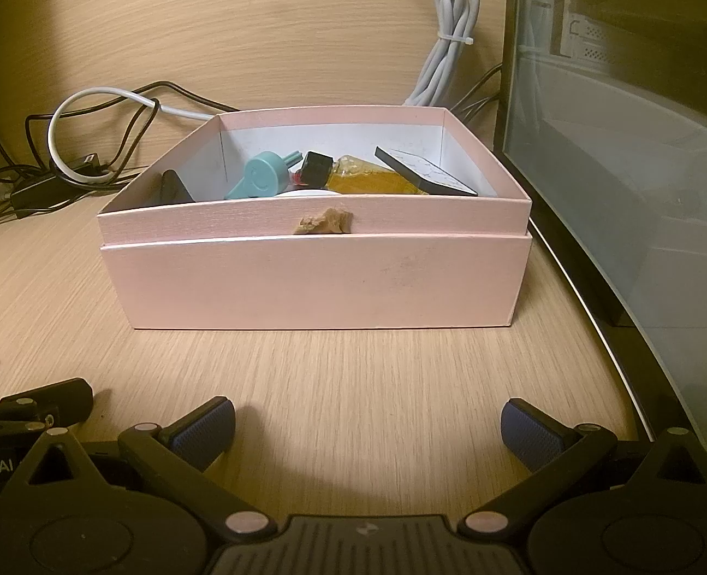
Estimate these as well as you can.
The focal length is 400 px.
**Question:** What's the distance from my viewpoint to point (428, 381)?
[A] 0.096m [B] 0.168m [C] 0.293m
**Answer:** B

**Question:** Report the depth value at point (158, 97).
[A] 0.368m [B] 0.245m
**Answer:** A

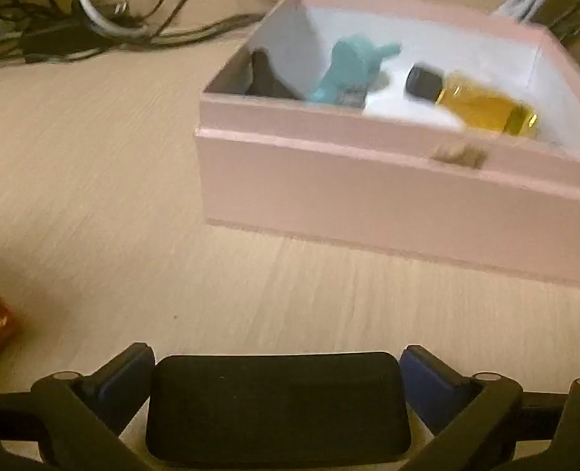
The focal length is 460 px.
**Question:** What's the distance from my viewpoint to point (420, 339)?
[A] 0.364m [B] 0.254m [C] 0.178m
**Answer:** C

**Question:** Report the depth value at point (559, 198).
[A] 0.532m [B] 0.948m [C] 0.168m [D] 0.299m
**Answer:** C

